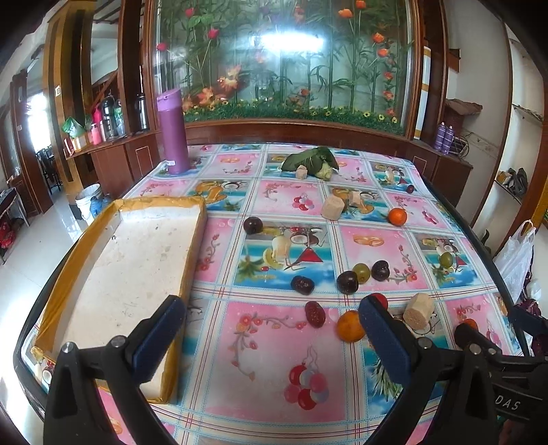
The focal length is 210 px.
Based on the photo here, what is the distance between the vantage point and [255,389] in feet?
0.486

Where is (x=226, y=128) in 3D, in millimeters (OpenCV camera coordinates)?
(-280, -681, 1186)

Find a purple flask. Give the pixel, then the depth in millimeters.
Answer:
(173, 132), 423 millimeters

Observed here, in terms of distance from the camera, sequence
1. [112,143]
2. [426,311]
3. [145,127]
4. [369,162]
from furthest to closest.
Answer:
[145,127] → [112,143] → [369,162] → [426,311]

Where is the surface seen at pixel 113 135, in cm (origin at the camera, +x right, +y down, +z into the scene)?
(-125.7, -80.6, 118.5)

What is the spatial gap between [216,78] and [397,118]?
121.6cm

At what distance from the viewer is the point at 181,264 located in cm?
25.8

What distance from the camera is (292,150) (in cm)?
55.7

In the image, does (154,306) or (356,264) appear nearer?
(154,306)

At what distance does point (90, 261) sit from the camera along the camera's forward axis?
23.4 cm

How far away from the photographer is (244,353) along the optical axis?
176mm

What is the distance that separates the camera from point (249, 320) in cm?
20.4

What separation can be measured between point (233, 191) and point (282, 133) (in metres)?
0.967

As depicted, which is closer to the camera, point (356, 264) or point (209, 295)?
point (209, 295)

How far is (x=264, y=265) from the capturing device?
0.264 m

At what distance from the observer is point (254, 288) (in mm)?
237

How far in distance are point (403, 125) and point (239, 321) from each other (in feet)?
5.086

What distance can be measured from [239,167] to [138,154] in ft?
3.858
